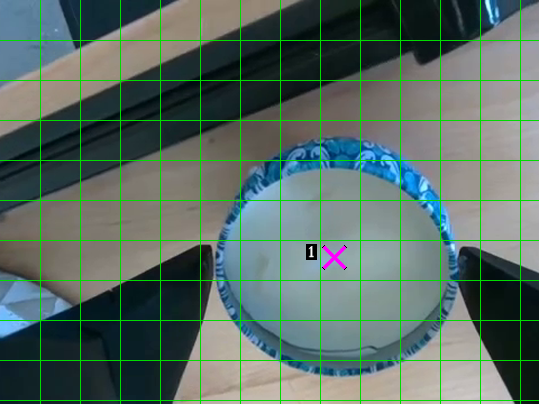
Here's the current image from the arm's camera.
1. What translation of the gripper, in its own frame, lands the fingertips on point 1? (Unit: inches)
0.1 inches to the left; 0.4 inches up; 0.5 inches back.
